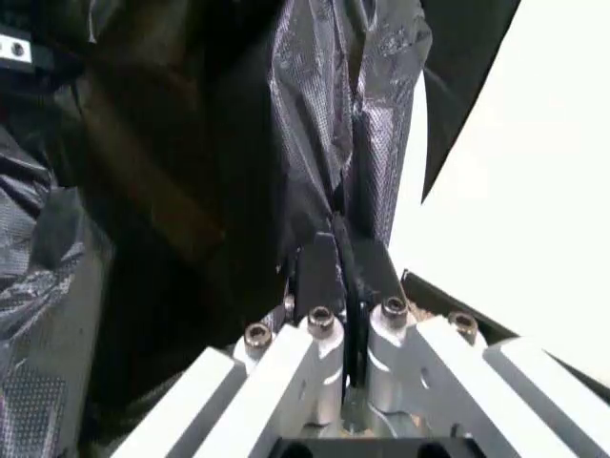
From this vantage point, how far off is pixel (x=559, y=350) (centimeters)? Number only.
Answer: 50.0
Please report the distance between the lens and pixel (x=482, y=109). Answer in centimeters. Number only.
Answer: 37.1
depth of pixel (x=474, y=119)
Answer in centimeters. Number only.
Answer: 38.1
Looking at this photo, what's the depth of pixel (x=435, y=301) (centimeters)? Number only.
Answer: 56.5
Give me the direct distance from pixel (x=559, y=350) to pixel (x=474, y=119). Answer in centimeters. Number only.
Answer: 34.9
